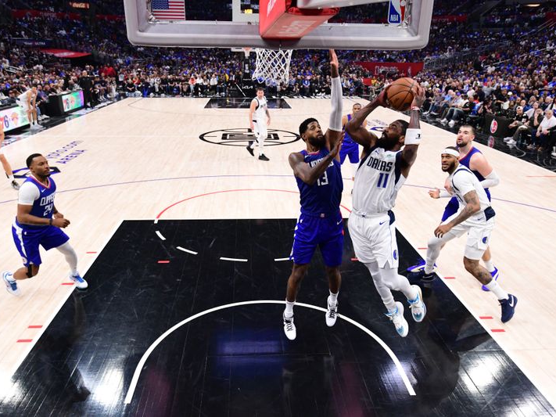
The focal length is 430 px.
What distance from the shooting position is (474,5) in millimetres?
36648

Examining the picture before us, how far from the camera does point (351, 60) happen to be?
33.3 meters

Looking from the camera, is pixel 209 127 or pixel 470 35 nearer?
pixel 209 127

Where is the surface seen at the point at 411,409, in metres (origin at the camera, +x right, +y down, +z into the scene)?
(1.02, 1.53, 3.27)

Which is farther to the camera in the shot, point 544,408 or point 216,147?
point 216,147

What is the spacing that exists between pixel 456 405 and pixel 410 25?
323 cm

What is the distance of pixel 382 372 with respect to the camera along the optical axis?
3.63 meters

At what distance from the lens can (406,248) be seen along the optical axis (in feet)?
19.6

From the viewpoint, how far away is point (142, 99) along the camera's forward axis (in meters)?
22.5

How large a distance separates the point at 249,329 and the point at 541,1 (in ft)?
122

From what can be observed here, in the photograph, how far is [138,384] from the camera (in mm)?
3451

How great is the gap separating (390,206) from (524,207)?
524cm

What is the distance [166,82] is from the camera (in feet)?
80.7

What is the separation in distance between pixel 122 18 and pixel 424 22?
127 feet

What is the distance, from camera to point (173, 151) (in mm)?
11390

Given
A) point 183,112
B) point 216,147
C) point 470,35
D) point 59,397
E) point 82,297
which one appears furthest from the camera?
point 470,35

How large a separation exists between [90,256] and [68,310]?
1.28 metres

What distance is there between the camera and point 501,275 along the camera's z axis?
5.34m

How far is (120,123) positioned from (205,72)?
1154cm

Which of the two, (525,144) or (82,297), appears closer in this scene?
(82,297)

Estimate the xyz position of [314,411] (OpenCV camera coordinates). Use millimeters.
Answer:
(274, 1523, 3208)

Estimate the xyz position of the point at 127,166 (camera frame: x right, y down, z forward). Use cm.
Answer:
(-351, -99, 989)

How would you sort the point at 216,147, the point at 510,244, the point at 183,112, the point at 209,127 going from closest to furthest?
the point at 510,244
the point at 216,147
the point at 209,127
the point at 183,112
